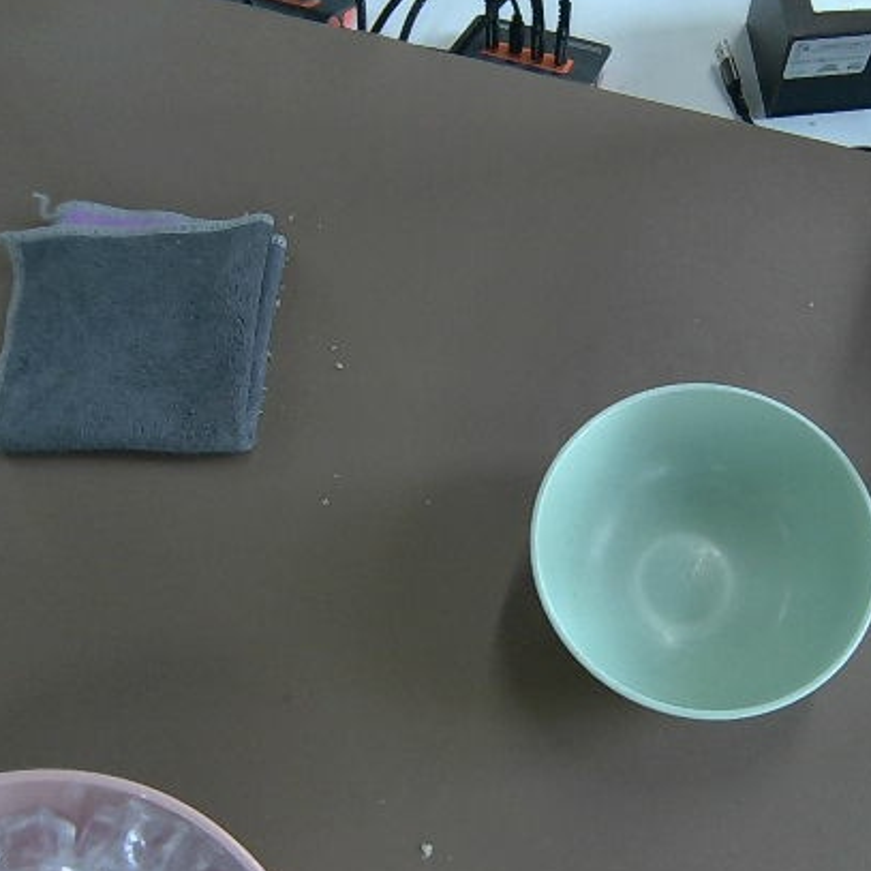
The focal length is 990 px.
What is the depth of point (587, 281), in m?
0.484
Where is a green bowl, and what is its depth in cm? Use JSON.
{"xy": [707, 548], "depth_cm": 42.7}
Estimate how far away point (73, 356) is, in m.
0.463
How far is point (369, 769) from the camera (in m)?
0.410
